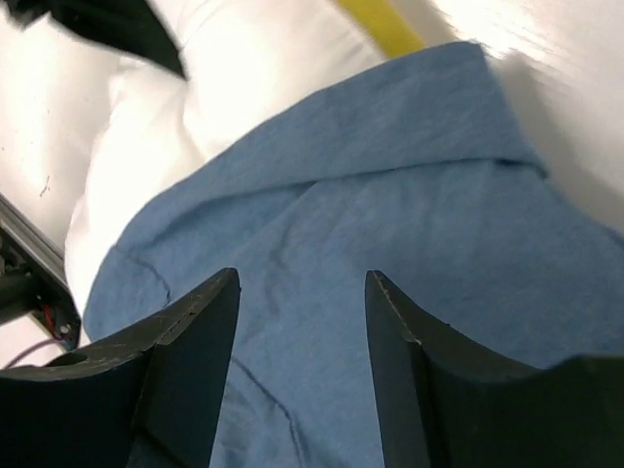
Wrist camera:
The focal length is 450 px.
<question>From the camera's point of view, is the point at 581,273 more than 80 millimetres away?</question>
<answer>Yes</answer>
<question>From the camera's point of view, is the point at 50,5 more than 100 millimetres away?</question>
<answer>Yes</answer>
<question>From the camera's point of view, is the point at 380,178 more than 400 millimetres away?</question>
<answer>No</answer>
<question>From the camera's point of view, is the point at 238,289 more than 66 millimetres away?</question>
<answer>Yes</answer>
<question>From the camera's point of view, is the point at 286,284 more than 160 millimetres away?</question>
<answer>Yes</answer>
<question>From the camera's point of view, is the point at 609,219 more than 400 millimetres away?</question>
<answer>No</answer>
